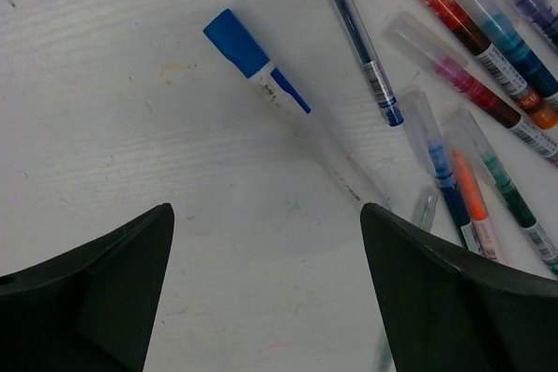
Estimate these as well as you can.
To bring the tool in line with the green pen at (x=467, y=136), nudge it right.
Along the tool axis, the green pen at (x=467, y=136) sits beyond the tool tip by 50 mm.
